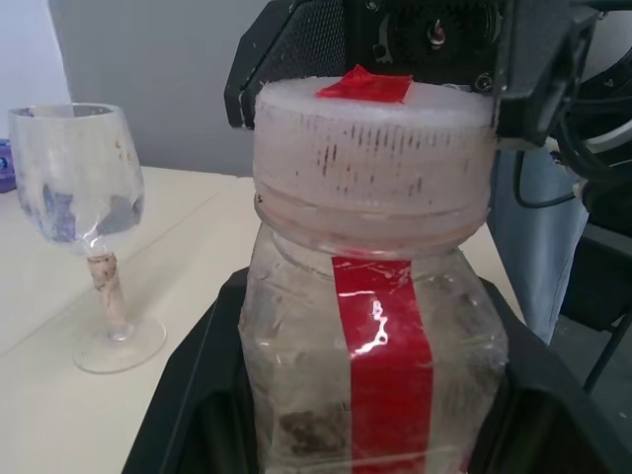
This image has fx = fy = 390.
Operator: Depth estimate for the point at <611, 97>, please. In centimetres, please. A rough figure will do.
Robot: Approximately 21 centimetres
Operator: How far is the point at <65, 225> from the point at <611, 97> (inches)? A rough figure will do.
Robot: Approximately 12 inches
